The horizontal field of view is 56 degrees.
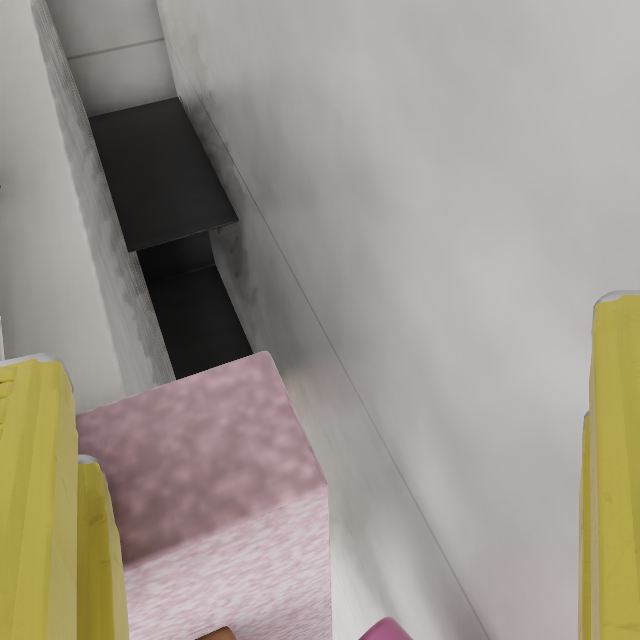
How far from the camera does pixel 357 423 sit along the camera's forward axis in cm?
49.8

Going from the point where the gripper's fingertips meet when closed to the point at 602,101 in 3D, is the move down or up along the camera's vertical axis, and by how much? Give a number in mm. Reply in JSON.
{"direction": "up", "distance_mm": 74}

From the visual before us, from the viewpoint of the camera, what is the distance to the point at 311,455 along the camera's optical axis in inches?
6.43

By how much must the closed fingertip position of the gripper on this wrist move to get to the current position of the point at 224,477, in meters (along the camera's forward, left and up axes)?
(0.014, 0.028, -0.022)

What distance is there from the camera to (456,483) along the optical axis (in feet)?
1.068

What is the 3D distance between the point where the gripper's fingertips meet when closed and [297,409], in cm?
65.5

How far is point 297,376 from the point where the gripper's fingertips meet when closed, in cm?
56.5

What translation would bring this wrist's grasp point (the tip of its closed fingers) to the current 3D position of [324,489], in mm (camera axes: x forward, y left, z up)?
(12, 1, -25)

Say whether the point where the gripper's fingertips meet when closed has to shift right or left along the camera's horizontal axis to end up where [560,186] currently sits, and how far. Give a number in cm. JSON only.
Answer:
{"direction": "right", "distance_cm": 6.7}

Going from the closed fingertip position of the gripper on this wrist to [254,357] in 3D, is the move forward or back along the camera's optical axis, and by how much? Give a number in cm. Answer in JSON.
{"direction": "forward", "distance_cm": 3.9}

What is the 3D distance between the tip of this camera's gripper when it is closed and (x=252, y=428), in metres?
0.034

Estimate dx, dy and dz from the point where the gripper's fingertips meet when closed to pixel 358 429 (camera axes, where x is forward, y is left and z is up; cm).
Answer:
(35.6, -3.0, -7.2)

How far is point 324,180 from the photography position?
1.231 feet

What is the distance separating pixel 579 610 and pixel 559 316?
0.105m

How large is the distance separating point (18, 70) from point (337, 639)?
4.238ft

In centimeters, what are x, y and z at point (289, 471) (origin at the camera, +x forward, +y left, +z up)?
(16.0, 0.8, -4.1)

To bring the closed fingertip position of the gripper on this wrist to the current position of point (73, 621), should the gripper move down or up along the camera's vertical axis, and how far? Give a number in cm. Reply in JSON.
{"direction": "down", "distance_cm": 2.3}

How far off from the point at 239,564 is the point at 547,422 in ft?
0.396

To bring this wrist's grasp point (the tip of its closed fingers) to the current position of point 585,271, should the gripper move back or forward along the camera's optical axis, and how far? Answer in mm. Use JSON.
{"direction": "forward", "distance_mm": 28}

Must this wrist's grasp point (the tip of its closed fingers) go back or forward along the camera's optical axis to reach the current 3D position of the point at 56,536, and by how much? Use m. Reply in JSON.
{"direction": "back", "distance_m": 0.056}
